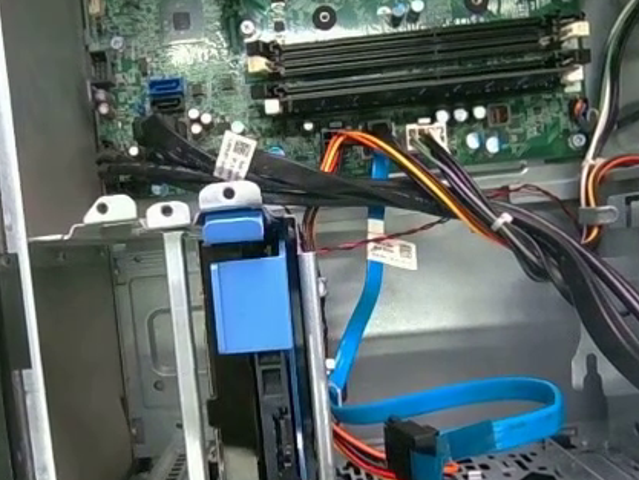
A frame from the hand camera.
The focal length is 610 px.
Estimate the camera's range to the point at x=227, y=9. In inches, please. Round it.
12 inches
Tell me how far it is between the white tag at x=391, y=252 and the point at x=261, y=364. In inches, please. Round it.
4 inches
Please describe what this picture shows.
The picture shows the inside of an open computer case, with a green circuit board, bundles of cables and a metal bay holding a component with a blue plastic part.
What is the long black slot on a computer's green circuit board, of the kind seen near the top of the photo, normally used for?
It is normally used to hold a memory module.
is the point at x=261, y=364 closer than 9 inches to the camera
yep
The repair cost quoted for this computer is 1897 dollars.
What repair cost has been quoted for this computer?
1897 dollars
